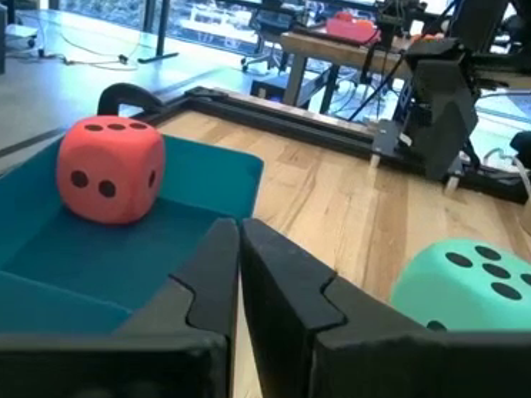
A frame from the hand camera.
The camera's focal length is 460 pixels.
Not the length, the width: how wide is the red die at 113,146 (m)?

around 0.10m

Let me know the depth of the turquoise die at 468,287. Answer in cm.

around 28cm

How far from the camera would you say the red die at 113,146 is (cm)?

around 39cm

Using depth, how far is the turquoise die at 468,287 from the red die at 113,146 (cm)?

around 28cm

